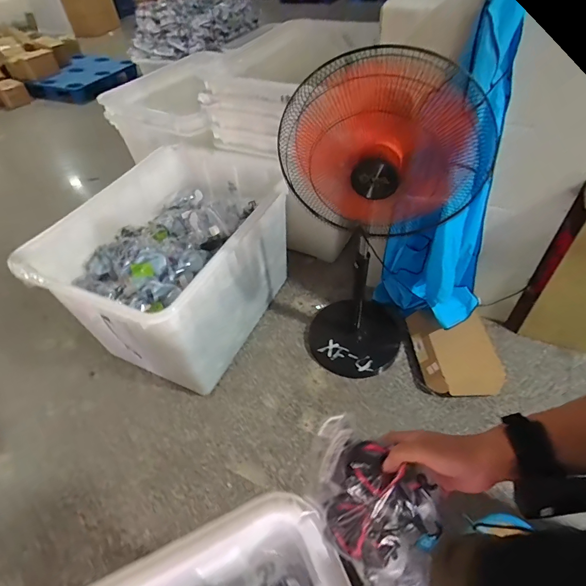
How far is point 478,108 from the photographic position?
0.798 metres

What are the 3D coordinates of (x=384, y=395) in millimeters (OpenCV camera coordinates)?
(400, 453, 1634)

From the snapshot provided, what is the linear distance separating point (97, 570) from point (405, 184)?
165.7 centimetres

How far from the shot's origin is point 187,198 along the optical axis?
5.897ft

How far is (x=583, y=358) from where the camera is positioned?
1754 mm

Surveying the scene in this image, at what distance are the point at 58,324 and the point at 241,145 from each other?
4.322ft

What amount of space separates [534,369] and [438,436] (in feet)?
5.203

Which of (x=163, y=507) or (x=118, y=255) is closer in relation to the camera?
(x=163, y=507)

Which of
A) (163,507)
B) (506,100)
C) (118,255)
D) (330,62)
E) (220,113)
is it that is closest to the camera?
(330,62)

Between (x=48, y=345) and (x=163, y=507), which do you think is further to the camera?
(x=48, y=345)

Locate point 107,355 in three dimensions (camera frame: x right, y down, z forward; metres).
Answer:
(-0.913, 0.305, 1.823)

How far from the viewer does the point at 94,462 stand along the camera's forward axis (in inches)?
57.75

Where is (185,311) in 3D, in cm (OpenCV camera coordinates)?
(-35.4, 6.2, 122.1)

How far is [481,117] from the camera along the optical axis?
0.809 meters

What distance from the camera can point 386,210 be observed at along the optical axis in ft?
4.905

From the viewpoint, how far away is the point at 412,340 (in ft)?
5.939

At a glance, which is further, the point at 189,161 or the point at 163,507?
the point at 189,161

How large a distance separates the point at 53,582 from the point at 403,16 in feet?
6.709

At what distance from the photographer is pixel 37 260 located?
1391 mm

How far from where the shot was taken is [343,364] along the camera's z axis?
1.698m

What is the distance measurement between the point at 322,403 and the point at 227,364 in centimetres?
46.7

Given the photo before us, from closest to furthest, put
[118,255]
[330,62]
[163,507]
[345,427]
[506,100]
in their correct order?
1. [345,427]
2. [330,62]
3. [506,100]
4. [163,507]
5. [118,255]
